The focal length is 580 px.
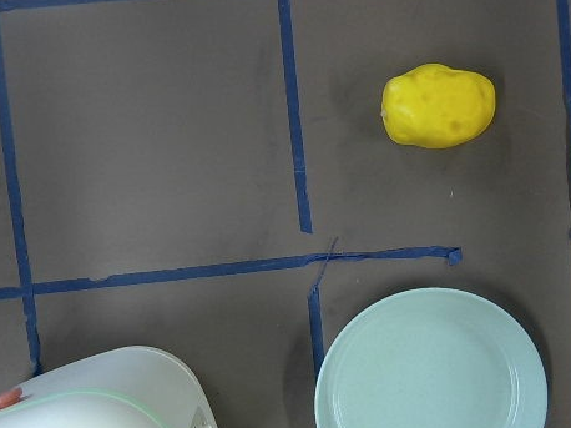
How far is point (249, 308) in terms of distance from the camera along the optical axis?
1.660 feet

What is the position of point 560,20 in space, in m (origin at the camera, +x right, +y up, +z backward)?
(0.235, 0.165, -0.494)

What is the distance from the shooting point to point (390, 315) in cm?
48.9

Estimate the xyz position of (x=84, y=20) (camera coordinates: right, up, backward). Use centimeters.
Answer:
(-16.8, 16.1, -50.1)

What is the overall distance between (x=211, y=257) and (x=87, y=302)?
0.375ft

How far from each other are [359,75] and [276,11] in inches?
3.46

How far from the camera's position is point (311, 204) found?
1.649 feet

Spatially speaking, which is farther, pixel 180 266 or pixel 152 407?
pixel 180 266

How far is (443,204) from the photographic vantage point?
500 millimetres

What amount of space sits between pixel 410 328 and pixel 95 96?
33.3 centimetres

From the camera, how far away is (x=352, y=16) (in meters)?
0.497

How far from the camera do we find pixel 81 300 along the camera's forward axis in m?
0.508

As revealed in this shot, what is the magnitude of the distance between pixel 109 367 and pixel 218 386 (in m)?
0.122

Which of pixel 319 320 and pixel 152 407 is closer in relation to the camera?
pixel 152 407

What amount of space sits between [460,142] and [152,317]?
0.299 metres

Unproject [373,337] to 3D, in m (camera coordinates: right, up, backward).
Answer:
(0.075, -0.106, -0.491)

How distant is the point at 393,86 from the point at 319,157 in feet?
0.287

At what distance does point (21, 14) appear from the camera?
0.501 meters

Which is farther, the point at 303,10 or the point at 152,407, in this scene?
the point at 303,10

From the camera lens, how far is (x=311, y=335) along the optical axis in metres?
0.506

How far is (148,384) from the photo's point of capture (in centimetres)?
39.2
